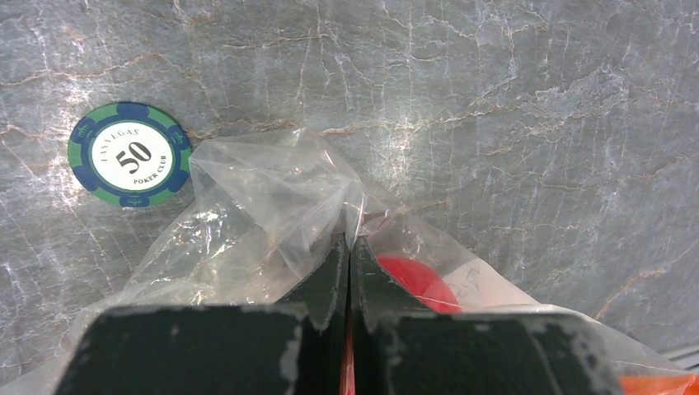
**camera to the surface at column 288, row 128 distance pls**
15.7 centimetres

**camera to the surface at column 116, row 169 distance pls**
13.2 centimetres

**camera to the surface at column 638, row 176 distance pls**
29.7 centimetres

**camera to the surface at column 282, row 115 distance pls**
15.4 centimetres

